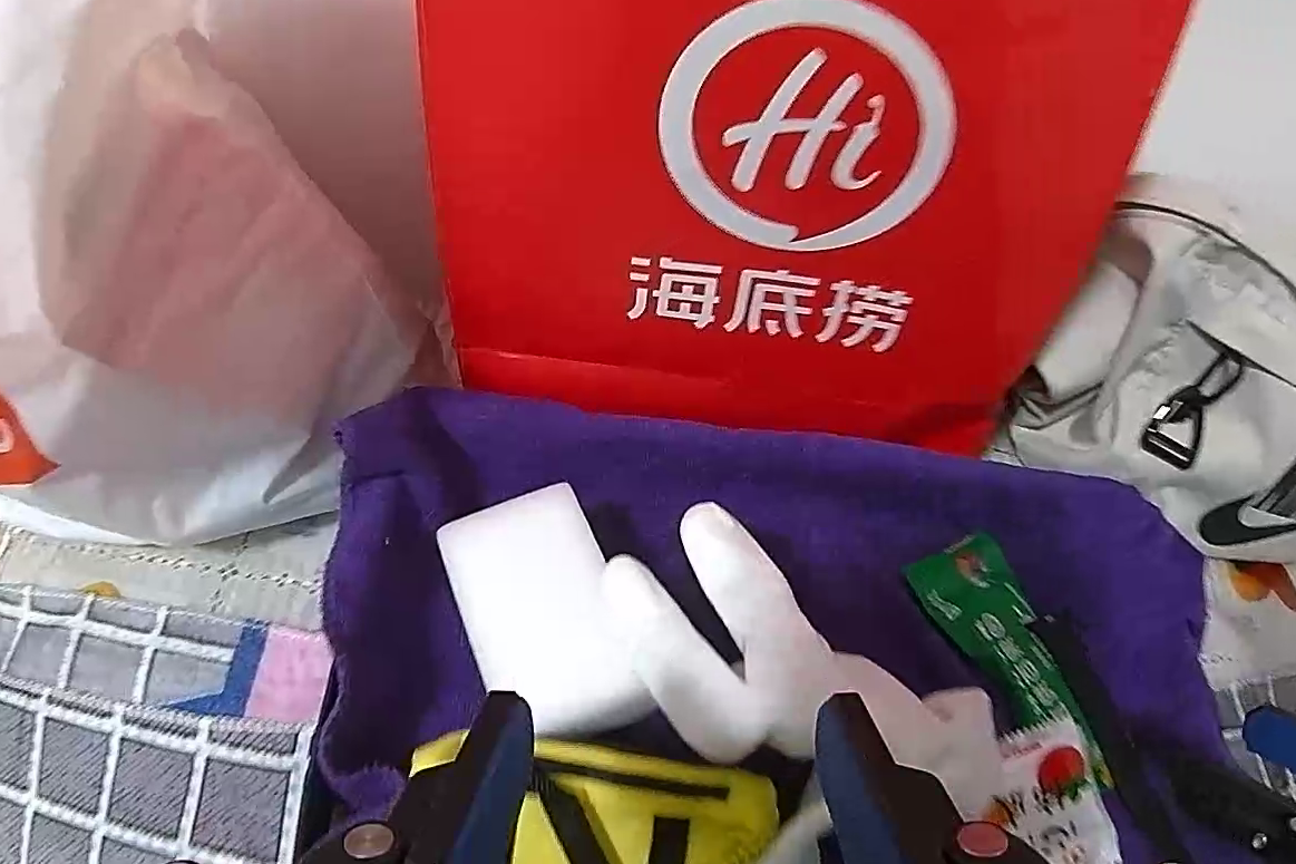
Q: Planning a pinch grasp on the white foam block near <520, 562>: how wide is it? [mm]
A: About 43 mm, judging by the image.
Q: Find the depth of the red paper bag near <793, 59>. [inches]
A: Around 5.9 in.
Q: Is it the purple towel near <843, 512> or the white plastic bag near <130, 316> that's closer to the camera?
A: The white plastic bag is the nearer one.
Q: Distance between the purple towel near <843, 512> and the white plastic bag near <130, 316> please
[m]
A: Somewhere around 0.260 m.
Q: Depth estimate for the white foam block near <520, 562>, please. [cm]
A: Its depth is about 21.5 cm.
